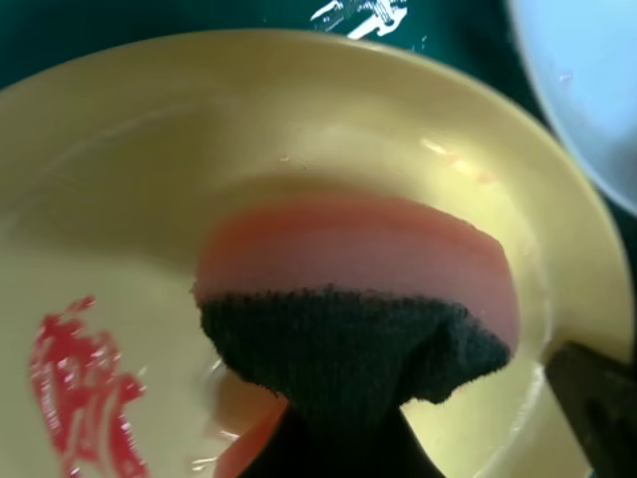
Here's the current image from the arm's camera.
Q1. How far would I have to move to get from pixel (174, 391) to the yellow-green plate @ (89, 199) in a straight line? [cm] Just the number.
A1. 5.4

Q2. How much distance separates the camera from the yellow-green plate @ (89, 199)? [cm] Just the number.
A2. 9.2

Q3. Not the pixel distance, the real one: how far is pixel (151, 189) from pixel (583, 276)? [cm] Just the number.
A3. 11.0

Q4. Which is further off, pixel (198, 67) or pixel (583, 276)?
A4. pixel (583, 276)

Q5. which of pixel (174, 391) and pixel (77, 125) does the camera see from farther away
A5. pixel (174, 391)

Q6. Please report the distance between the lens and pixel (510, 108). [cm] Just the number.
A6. 9.6

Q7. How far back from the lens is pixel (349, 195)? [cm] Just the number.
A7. 9.5

